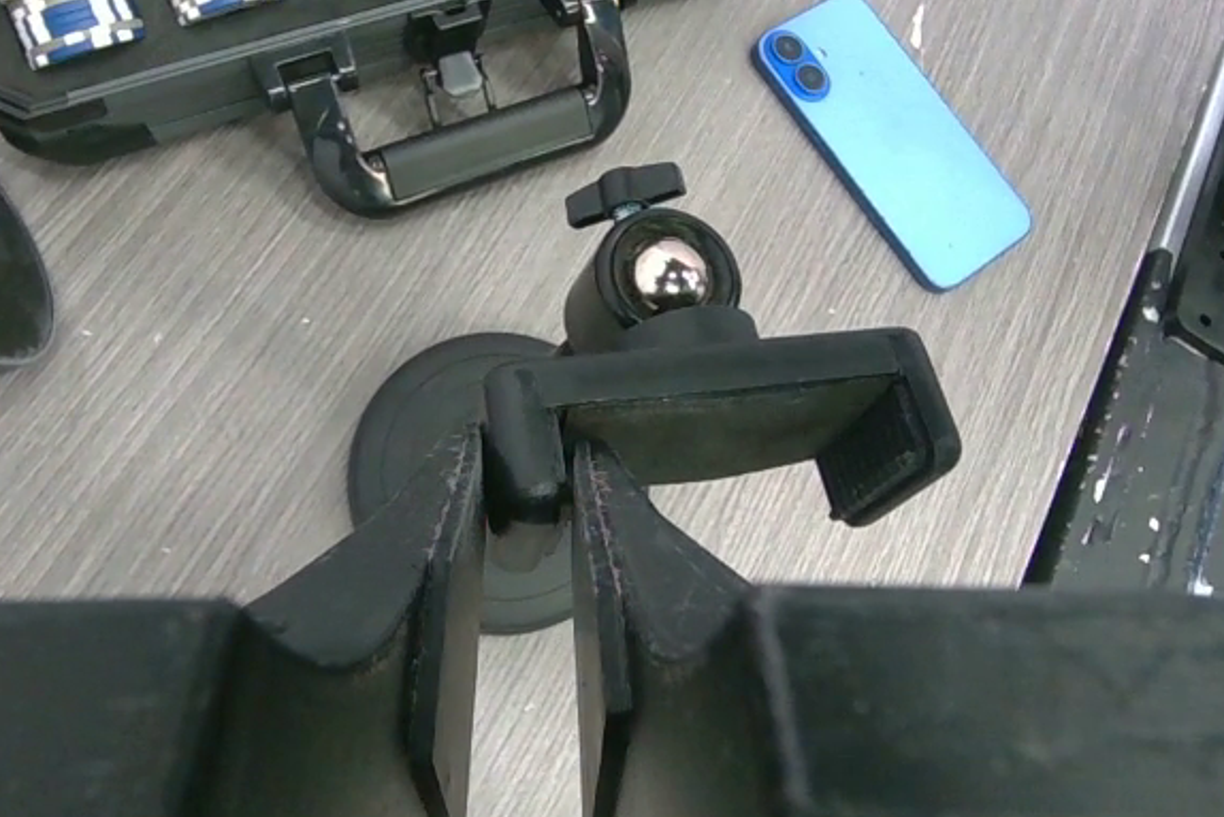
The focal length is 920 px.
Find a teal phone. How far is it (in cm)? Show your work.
Position in the image: (926, 182)
Edges: (797, 17), (988, 262)
Apparent span = √((988 − 797)² + (262 − 17)²) = 311 px
True span ≈ 14.6 cm
Depth = focal length × true span / apparent span = 920 × 14.6 / 311 = 43.2 cm
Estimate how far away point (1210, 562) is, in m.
0.402
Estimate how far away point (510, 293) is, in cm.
37.6
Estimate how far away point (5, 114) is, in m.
0.307
